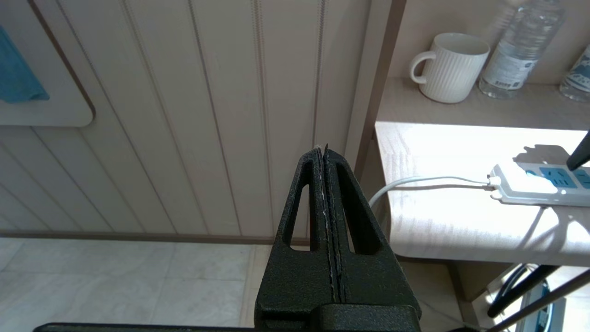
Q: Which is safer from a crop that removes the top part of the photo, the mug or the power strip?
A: The power strip.
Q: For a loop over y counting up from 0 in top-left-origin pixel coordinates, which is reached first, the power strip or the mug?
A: The mug.
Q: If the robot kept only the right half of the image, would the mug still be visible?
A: Yes.
